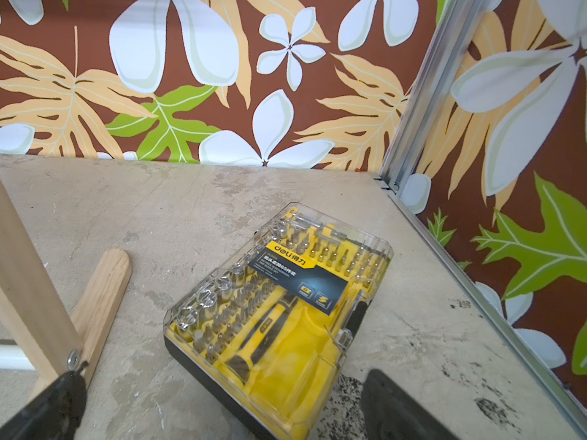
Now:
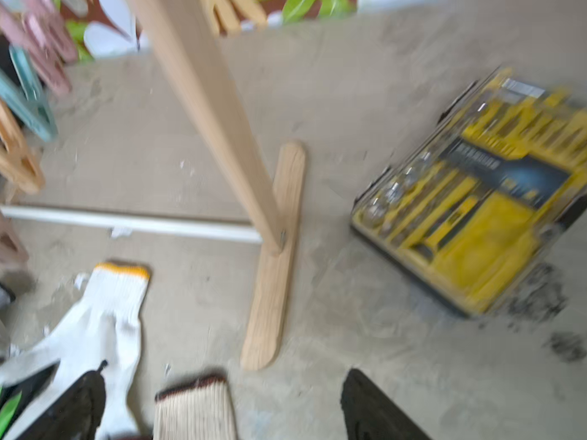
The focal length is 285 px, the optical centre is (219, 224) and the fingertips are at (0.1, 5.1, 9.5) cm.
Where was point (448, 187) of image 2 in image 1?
[259, 295]
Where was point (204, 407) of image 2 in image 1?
out of view
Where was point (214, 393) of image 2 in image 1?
out of view
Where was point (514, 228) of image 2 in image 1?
[319, 336]
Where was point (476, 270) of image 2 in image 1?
[291, 387]
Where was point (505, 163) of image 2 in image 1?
[300, 272]
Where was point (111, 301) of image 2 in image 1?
out of view
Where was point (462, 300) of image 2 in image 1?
[279, 430]
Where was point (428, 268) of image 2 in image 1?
[244, 389]
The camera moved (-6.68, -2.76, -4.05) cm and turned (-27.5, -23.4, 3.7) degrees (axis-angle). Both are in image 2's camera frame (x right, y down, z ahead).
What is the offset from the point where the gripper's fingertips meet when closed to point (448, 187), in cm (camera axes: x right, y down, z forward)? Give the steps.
Match in image 1: (259, 295)
Lens distortion: small
Without the rotation = (259, 295) rotated by (27.5, 23.4, -3.7) degrees = (396, 146)
Disparity in x = 396 - 448 = -52 px
Pixels from centre = 396 - 219 = 177 px
Depth = (focal length * move right - pixels from centre * move ahead) / disparity = (285 * (-6.68) - 177 * (-4.05)) / (-52) = (-1903.8 - (-716.85)) / (-52) = -1186.95 / (-52) = 22.8 cm
Right of the camera ~ 18.4 cm
Down from the camera ~ -2.8 cm
Offset = (right, down, depth) - fingertips = (18.4, -2.8, 22.8) - (0.1, 5.1, 9.5) = (18.3, -7.9, 13.3) cm
Would the fingertips close on that exact spot? no
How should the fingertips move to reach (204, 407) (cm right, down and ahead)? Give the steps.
Match in image 1: out of view, so can't triangulate
Depth by eye ~ 23.7 cm
Right of the camera ~ -1.3 cm
Down from the camera ~ 14.3 cm
Offset = (right, down, depth) - fingertips = (-1.3, 14.3, 23.7) - (0.1, 5.1, 9.5) = (-1.4, 9.2, 14.2) cm
Would the fingertips close on that exact spot? no
